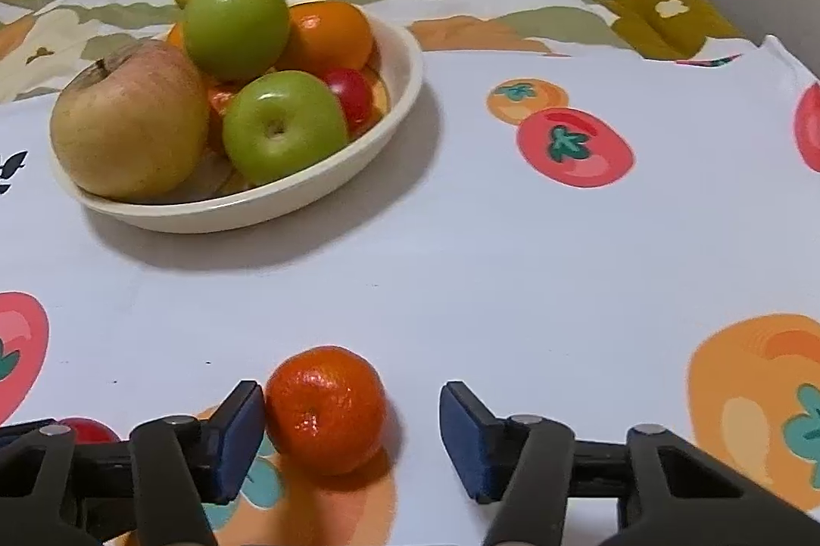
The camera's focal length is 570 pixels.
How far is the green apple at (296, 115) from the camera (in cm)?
23.6
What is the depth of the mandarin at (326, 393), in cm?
16.8
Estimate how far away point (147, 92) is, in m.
0.202
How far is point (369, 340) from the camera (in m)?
0.204
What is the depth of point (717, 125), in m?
0.257
